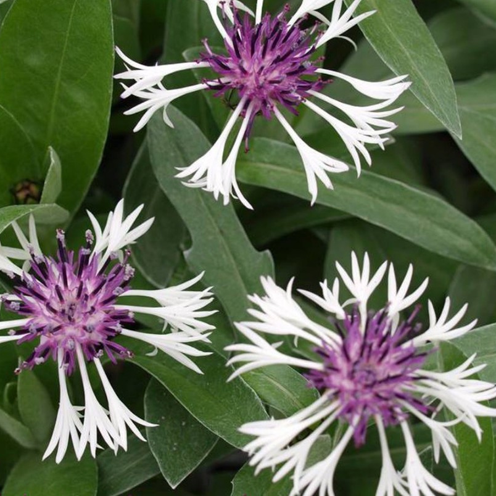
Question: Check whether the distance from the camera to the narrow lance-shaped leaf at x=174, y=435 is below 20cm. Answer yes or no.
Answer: No

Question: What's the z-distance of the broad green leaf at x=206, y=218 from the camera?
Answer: 33.8cm

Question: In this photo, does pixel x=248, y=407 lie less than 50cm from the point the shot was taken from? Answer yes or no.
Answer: Yes

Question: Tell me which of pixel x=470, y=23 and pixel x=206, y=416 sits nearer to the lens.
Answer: Pixel x=206, y=416

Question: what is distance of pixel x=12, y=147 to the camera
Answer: 33.8cm

